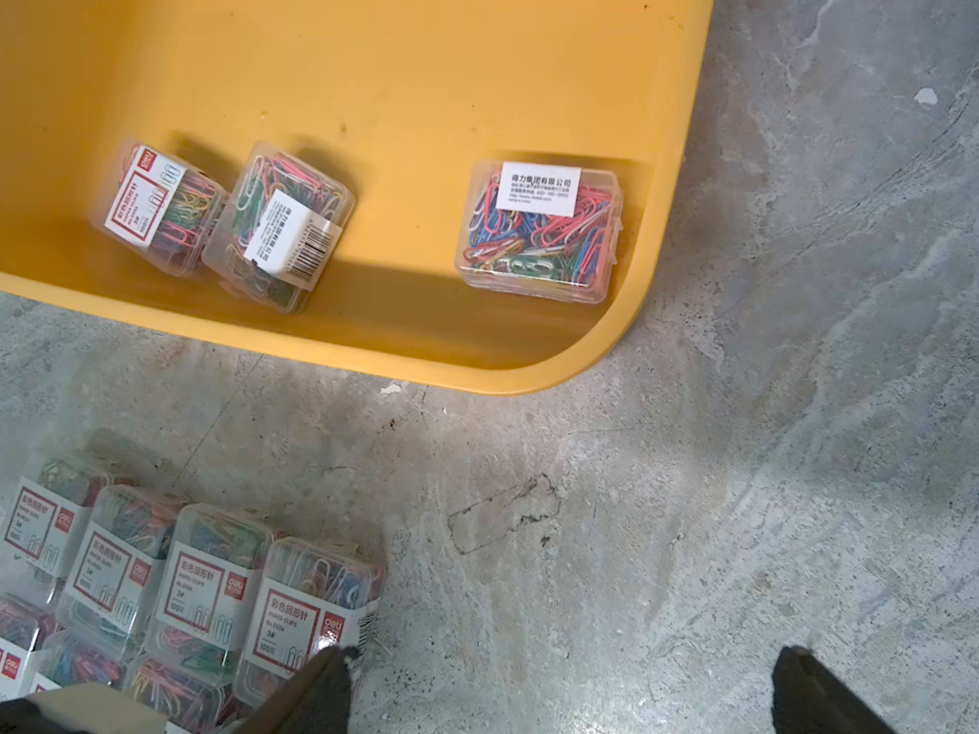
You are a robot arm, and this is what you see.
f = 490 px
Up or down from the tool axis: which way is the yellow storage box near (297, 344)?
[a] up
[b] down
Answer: [a] up
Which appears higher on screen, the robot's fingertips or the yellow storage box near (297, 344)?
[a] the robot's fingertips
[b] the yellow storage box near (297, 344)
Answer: [b] the yellow storage box near (297, 344)
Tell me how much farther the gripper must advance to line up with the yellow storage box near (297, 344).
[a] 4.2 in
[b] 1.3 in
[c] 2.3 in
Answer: [a] 4.2 in
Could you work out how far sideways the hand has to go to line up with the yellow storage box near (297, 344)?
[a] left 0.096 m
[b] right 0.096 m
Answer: [a] left 0.096 m
